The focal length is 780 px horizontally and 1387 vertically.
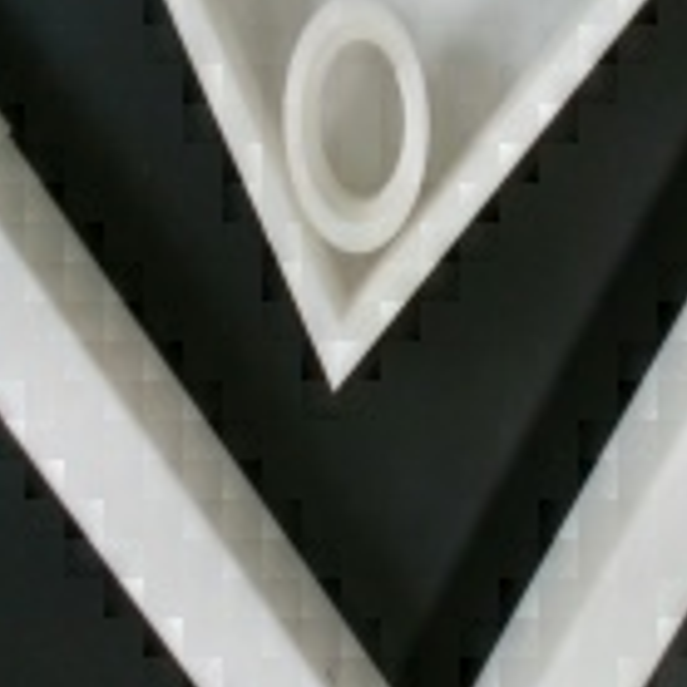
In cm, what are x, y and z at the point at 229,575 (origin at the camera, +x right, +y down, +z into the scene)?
(-2.8, 3.2, 19.6)

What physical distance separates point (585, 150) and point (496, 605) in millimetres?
76

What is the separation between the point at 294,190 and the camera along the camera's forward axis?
185 millimetres

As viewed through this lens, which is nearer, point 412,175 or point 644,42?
point 412,175

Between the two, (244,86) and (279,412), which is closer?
(244,86)

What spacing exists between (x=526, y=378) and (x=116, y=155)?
0.114 metres

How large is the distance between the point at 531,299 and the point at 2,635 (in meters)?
0.157

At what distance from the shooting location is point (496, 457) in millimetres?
215

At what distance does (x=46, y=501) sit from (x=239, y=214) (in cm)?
7.0

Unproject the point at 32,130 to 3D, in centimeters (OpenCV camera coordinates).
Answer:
(-8.0, -3.1, 21.3)

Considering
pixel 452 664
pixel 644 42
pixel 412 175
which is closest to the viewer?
pixel 412 175

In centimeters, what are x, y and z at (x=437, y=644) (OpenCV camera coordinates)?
(2.7, 4.9, 22.2)

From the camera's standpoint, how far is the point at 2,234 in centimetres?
19.0

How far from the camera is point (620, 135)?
20.2cm

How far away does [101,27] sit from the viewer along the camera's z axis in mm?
208

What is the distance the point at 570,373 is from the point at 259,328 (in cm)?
8.6

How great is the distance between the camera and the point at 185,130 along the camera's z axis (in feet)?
0.689

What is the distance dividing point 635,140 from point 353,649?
0.110 metres

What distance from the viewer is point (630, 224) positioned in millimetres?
204

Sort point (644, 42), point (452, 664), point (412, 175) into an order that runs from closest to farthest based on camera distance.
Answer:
point (412, 175) → point (644, 42) → point (452, 664)

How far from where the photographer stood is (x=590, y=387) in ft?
0.690

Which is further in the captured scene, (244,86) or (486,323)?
(486,323)

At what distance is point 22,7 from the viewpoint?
0.685ft
